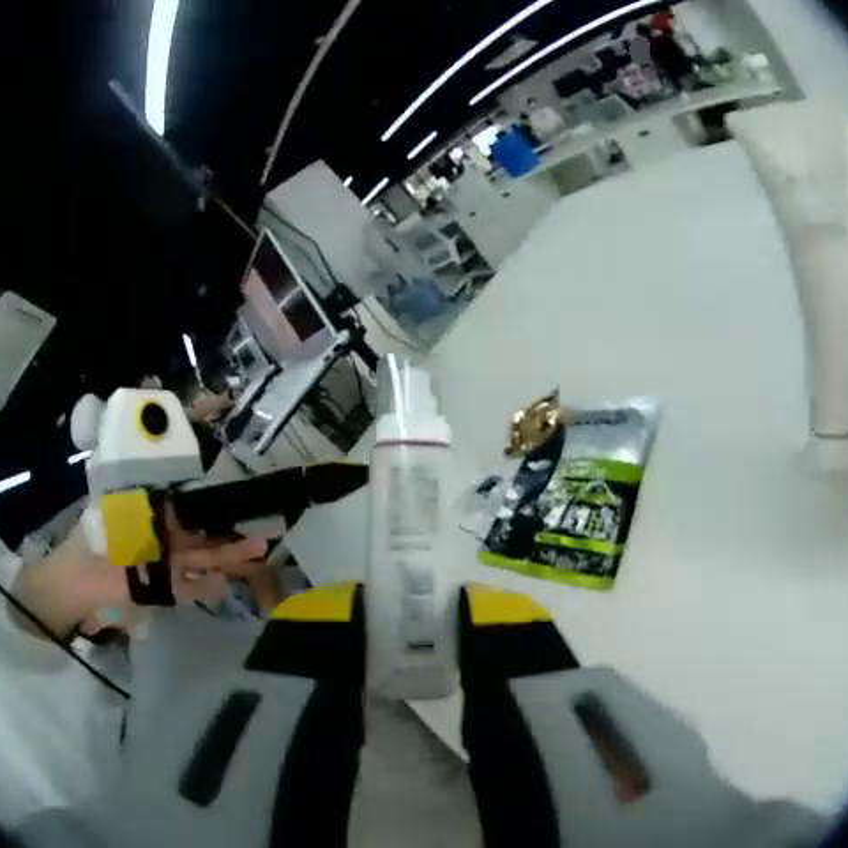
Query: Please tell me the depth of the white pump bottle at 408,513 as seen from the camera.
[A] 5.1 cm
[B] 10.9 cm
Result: [B] 10.9 cm
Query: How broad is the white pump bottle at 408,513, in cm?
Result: 2.3 cm
